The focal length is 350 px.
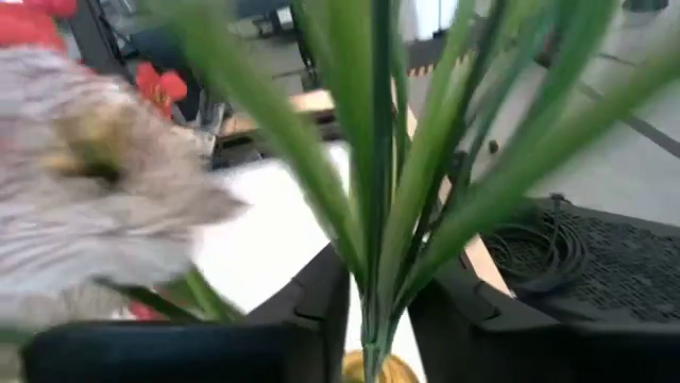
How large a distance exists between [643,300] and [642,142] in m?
1.385

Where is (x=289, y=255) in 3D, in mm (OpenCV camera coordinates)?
(-64, 74, 403)

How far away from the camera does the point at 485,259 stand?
331mm

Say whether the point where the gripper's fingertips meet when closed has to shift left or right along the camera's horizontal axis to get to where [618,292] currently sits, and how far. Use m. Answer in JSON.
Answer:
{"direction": "right", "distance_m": 0.422}

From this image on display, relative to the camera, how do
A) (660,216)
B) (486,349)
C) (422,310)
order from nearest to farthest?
1. (486,349)
2. (422,310)
3. (660,216)

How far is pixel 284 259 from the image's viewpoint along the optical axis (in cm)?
40.1

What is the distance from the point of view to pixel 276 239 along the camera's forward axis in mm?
425

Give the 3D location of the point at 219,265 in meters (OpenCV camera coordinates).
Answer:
(-0.151, 0.088, 0.414)

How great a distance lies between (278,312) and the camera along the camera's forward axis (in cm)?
6.0

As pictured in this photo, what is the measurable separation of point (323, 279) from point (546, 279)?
0.616 m

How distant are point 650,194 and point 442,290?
1708 mm

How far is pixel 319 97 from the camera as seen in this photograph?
638 millimetres

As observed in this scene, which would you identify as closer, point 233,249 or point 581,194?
point 233,249

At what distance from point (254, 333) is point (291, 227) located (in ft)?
1.330

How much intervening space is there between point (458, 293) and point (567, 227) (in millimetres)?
686

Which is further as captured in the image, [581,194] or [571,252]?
[581,194]

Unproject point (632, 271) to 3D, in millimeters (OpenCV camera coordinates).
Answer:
(469, 128, 552)

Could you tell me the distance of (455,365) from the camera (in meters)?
0.066

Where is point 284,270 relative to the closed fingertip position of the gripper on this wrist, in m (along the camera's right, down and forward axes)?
(-0.079, 0.070, 0.280)

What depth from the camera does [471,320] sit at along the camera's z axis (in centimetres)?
5.9

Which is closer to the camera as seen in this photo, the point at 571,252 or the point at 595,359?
the point at 595,359

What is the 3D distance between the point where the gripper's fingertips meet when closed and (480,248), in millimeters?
266

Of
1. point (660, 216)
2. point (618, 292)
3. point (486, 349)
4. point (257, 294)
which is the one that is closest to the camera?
point (486, 349)

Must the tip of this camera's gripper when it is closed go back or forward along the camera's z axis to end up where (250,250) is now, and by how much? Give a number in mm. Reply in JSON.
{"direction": "forward", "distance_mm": 311}

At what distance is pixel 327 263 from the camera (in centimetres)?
8.2

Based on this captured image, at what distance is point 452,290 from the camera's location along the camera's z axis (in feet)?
0.228

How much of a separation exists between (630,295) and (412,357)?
458 mm
